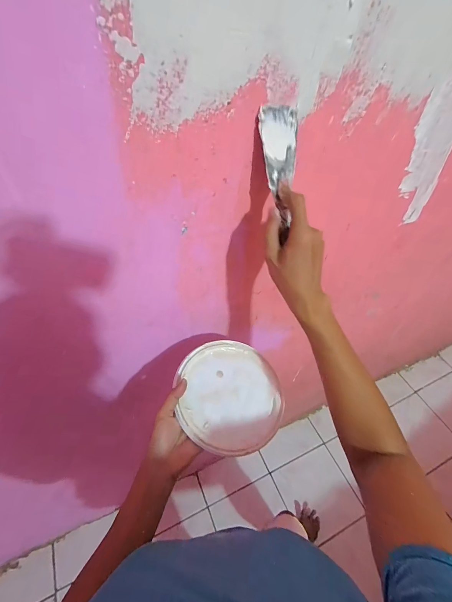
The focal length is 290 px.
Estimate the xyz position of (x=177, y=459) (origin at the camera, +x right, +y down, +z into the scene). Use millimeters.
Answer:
(-68, 221, 401)

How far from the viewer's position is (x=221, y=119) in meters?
0.302

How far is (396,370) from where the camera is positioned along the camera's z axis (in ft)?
5.253

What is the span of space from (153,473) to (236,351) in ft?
0.715

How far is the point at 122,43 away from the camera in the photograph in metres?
0.231

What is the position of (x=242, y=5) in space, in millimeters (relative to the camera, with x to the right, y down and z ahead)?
(14, -251, 244)

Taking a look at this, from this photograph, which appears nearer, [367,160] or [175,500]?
[367,160]

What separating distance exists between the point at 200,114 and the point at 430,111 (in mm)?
349

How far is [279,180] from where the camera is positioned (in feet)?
1.122

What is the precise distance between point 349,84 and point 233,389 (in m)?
0.439

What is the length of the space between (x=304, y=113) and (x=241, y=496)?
139.2cm

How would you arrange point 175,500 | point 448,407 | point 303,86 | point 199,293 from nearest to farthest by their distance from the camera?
point 303,86 → point 199,293 → point 175,500 → point 448,407

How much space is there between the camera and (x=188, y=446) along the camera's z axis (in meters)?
0.410

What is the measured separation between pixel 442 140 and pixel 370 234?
0.582ft

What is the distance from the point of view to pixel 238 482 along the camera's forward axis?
1269 mm

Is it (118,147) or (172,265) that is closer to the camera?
(118,147)

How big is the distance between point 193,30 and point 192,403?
1.424 ft

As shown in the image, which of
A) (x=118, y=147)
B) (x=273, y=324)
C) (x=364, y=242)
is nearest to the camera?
(x=118, y=147)

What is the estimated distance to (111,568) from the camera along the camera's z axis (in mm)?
346

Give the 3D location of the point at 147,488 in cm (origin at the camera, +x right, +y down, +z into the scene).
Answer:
(-10.5, 25.1, 38.4)

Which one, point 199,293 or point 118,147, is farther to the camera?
point 199,293

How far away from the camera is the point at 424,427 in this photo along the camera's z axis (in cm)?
140.8

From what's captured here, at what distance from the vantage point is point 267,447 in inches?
54.85
